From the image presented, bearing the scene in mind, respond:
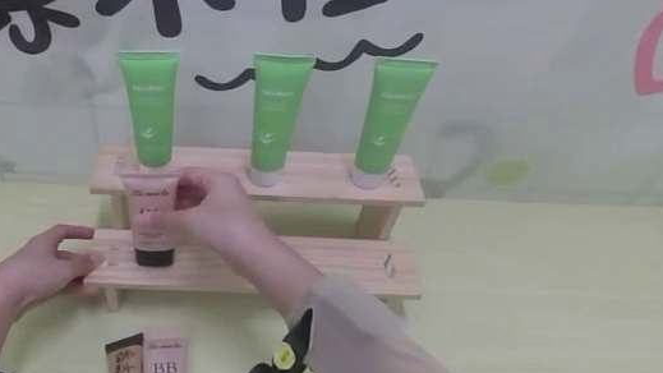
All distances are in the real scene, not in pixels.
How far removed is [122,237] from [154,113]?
14.9cm

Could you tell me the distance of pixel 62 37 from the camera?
0.472 meters

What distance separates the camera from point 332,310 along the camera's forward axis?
0.365m

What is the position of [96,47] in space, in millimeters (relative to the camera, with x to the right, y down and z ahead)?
(-201, -134, 484)

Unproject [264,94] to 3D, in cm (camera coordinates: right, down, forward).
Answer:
(-5.1, -7.8, 45.4)

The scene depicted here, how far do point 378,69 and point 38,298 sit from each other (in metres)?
0.321

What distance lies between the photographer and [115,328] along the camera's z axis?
0.510 m

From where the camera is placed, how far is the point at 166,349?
48.7cm

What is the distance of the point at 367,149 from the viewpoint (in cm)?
50.5

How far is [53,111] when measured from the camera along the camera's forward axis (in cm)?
54.0

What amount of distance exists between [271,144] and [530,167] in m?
0.310

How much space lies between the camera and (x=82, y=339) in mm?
495

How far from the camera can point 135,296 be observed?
21.34 inches

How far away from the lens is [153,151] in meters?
0.479

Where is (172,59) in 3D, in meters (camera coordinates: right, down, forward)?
(-0.119, -0.107, 0.436)

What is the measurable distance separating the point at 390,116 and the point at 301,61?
0.283 ft
